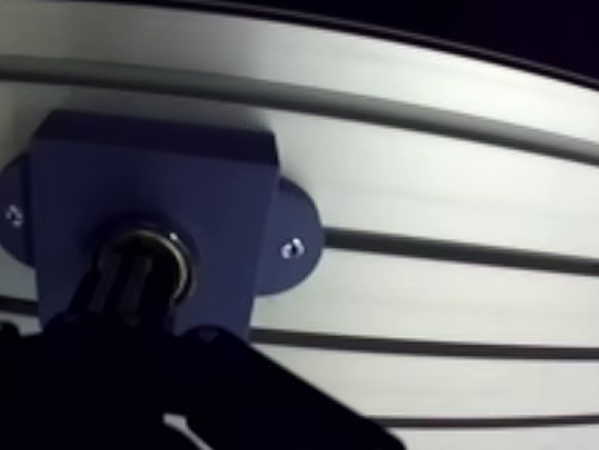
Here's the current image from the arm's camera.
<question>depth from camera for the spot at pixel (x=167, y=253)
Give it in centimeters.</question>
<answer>17 cm</answer>
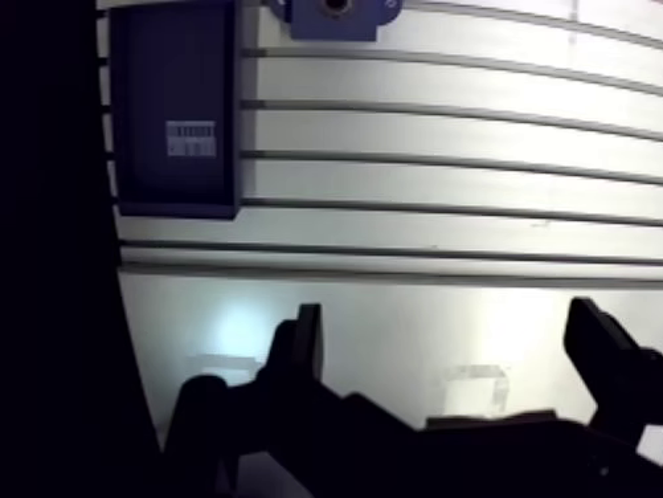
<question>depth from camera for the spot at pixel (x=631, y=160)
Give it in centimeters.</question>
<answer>47 cm</answer>
